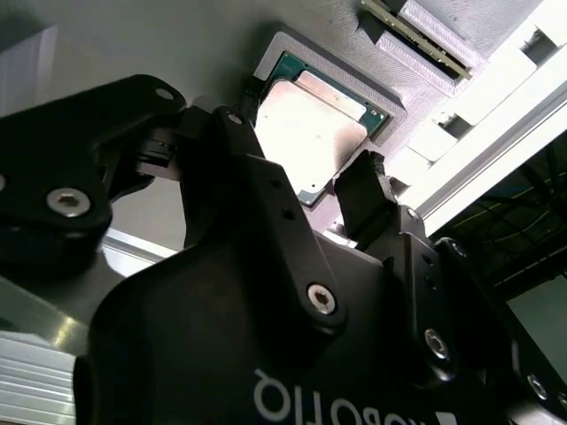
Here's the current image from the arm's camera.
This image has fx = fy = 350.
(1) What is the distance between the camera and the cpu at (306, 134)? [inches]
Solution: The cpu at (306, 134) sits about 6 inches away.
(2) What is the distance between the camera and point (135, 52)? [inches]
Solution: Point (135, 52) sits about 5 inches away.
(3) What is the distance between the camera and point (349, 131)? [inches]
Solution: Point (349, 131) sits about 6 inches away.
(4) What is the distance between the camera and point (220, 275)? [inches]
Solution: Point (220, 275) sits about 3 inches away.
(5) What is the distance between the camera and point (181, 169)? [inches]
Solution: Point (181, 169) sits about 5 inches away.
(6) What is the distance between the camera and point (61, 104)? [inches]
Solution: Point (61, 104) sits about 3 inches away.
